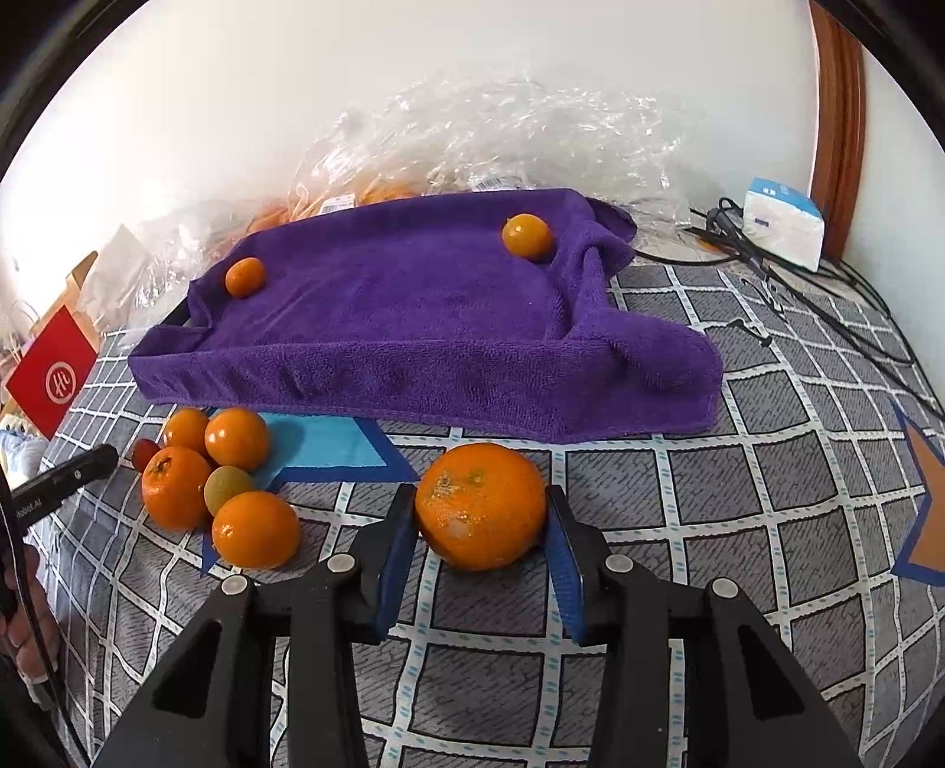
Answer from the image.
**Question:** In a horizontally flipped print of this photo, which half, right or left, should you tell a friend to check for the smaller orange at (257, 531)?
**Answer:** right

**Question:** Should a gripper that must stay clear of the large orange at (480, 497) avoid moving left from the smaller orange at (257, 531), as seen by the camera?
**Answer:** no

